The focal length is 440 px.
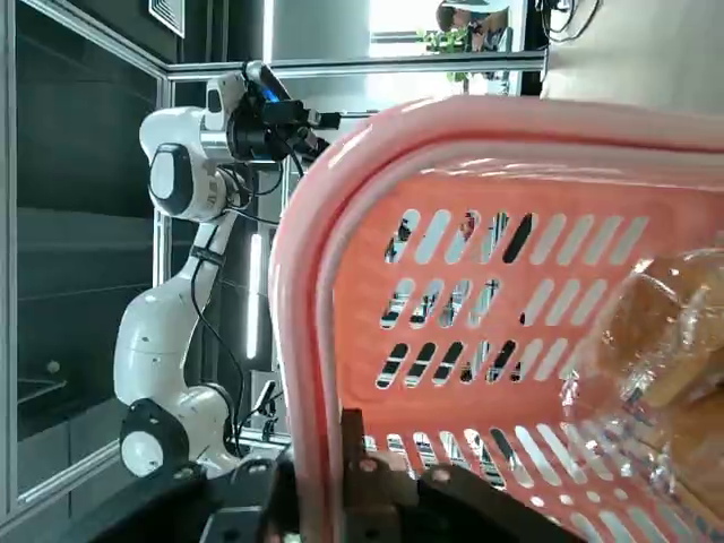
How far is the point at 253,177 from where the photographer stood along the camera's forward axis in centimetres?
75.4

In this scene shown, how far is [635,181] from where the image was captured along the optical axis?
22.9 centimetres

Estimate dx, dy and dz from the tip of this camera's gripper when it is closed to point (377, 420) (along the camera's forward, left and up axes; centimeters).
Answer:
(10.9, -1.7, -3.4)

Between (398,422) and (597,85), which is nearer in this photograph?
(398,422)

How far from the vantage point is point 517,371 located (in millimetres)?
283

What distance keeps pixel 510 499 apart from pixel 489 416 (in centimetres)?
18.6

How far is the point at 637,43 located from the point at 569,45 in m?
0.38

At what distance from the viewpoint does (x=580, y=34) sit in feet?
2.68

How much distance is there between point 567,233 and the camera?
250mm

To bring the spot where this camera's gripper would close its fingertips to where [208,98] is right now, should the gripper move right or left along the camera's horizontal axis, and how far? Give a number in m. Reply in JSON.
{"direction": "left", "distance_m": 0.212}

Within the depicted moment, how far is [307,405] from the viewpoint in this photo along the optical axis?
0.11 metres

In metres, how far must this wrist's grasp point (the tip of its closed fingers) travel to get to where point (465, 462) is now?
0.11

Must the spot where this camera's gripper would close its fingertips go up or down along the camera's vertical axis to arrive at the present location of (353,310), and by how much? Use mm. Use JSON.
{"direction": "up", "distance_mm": 34}

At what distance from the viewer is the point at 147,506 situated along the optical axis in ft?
0.30

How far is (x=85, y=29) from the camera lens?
3.487ft

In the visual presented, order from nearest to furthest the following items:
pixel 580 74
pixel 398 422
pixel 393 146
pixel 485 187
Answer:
1. pixel 393 146
2. pixel 485 187
3. pixel 398 422
4. pixel 580 74

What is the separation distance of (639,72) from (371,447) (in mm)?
568

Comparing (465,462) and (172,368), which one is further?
(172,368)

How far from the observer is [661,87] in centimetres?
48.1

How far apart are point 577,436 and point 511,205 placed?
14.7 centimetres

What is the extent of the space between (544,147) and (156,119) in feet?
2.32

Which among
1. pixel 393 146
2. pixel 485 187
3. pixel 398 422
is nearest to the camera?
pixel 393 146

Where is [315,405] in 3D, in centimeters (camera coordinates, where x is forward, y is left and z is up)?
(10.8, 1.2, -3.2)

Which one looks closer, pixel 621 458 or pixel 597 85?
pixel 621 458

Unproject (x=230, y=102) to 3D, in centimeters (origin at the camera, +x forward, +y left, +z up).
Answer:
(62.6, 19.1, 24.6)

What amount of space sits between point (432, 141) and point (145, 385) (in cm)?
70.3

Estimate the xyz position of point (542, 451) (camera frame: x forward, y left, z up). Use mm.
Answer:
(251, -103, -103)
